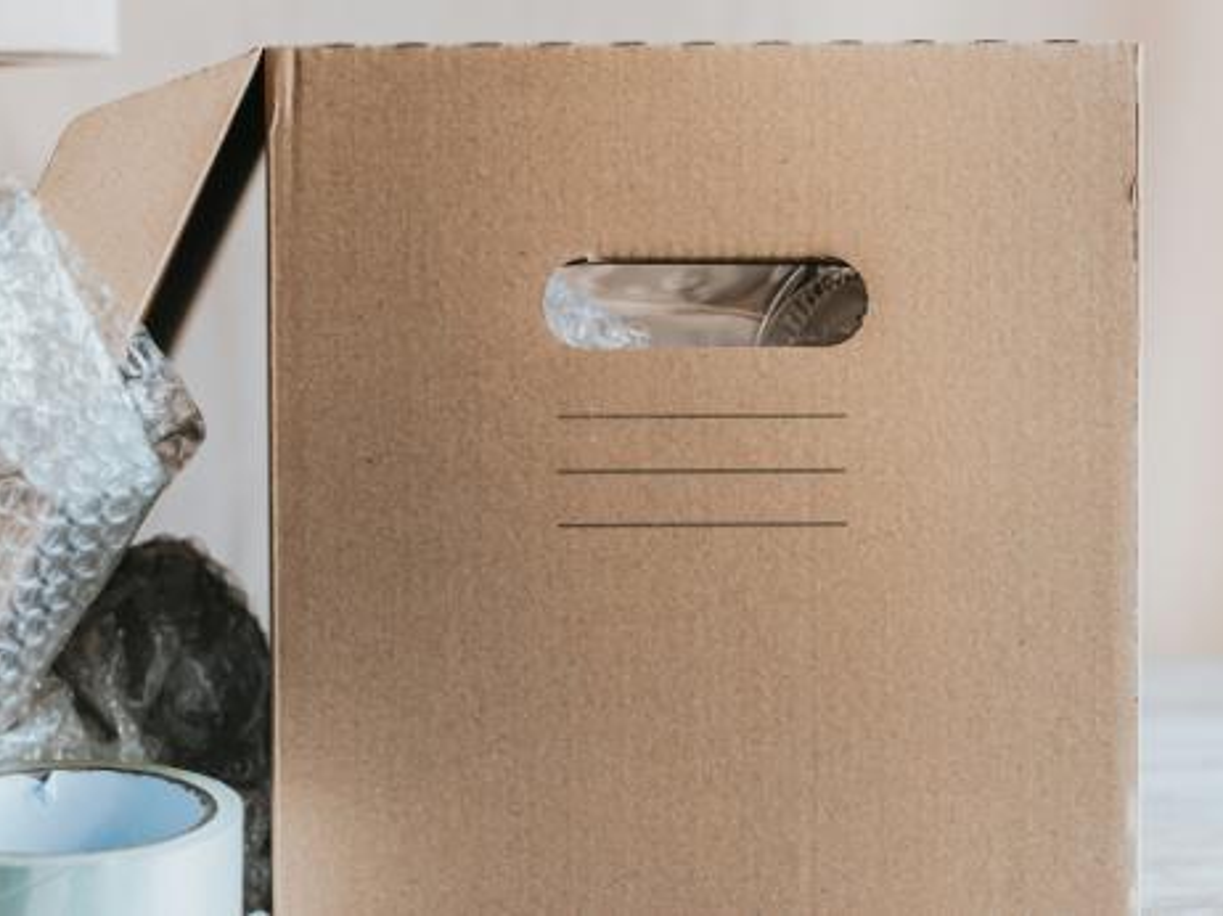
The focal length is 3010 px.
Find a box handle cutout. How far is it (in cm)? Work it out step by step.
Location: (705, 303)
Opposite edges: (543, 305), (869, 303)
Apparent size = √((869 − 543)² + (305 − 303)²) = 326 px
Actual size ≈ 9.5 cm
Depth = focal length × actual size ÷ apparent size = 3010 × 9.5 ÷ 326 = 87.7 cm
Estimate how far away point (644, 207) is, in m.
0.838
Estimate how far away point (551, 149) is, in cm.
83.8
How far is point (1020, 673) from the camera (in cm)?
84.2
